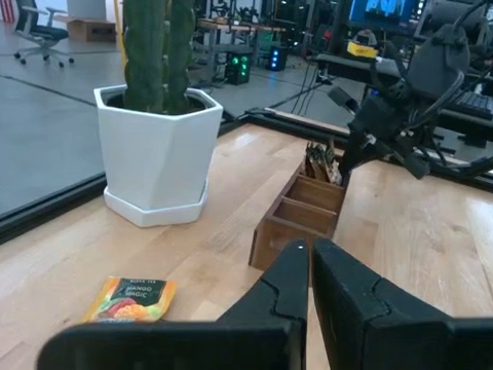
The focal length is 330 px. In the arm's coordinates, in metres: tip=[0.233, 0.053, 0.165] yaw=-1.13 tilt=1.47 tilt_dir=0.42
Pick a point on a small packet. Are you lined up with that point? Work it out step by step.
Small packet: pixel (133, 299)
Where the gripper would land, going straight down: below the picture
Offset right in the picture ≈ -0.107 m
Offset up in the picture ≈ 0.127 m
Picture right, in the arm's axes = (cos(yaw), sin(yaw)) = (cos(-1.13), sin(-1.13)) = (0.427, -0.904)
Picture up, in the arm's axes = (-sin(yaw), cos(yaw)) = (0.904, 0.427)
Move = offset right × picture right + offset up × picture up = -0.107 × (0.427, -0.904) + 0.127 × (0.904, 0.427) = (0.069, 0.151) m
Target = tip + move = (0.233, 0.053) + (0.069, 0.151) = (0.302, 0.204) m
Distance to move = √(0.069² + 0.151²) = 0.166 m
Lined up (within 0.02 m)? 0.166 ≥ 0.02, so no
